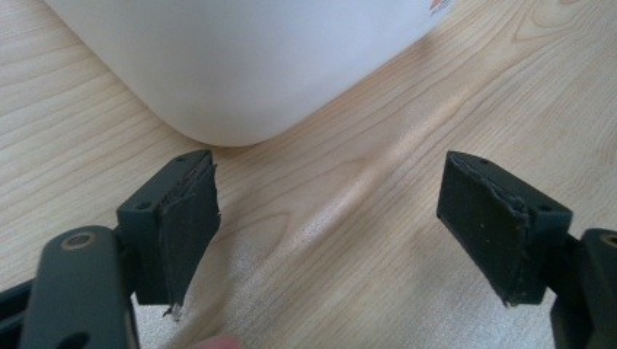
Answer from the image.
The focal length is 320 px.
The depth at pixel (473,125) is 149 mm.
The depth at pixel (507,99) is 161 mm.
The depth at pixel (373,197) is 124 mm.
The depth at pixel (479,61) is 173 mm.
The depth at pixel (457,54) is 174 mm.
